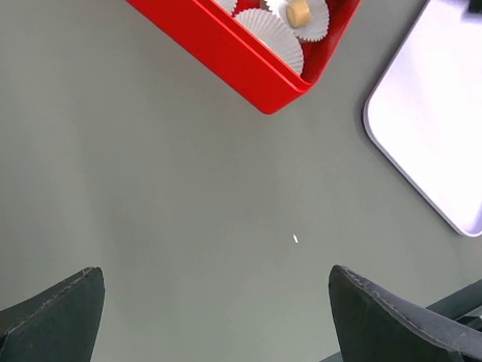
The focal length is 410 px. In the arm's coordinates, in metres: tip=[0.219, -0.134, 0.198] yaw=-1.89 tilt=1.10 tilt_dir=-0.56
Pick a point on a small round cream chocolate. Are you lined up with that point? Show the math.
Small round cream chocolate: at (298, 11)
Going straight down, the gripper lands at: (120, 287)
Error right in the image ~ 0.155 m
Error up in the image ~ 0.266 m
Image right, in the arm's axes = (cos(yaw), sin(yaw)) = (cos(-1.89), sin(-1.89)) = (-0.314, -0.949)
Image up, in the arm's axes = (-sin(yaw), cos(yaw)) = (0.949, -0.314)
Move = error right * image right + error up * image up = 0.155 * (-0.314, -0.949) + 0.266 * (0.949, -0.314) = (0.204, -0.231) m
Target = tip + move = (0.219, -0.134) + (0.204, -0.231) = (0.423, -0.365) m
Length of the move = sqrt(0.204**2 + (-0.231)**2) = 0.308 m
Lined up (within 0.02 m)? 0.308 >= 0.02, so no
